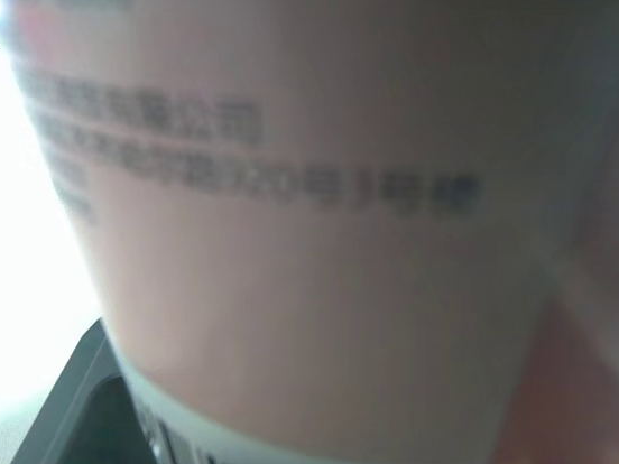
### What is the Euclidean distance between the surface at (140, 179) and the surface at (196, 252)? [centimeters] A rough figure will do.
1 centimetre.

### Where along the depth axis is the surface at (212, 288), counting from the camera? [centimeters] A rough figure will do.
6 centimetres.

### How far does the surface at (196, 252) lie from the point of view of this shot? [centimeters] A rough figure will do.
5 centimetres.

### Where along the depth axis is the surface at (140, 179), counting from the camera? [centimeters] A rough figure will do.
5 centimetres.

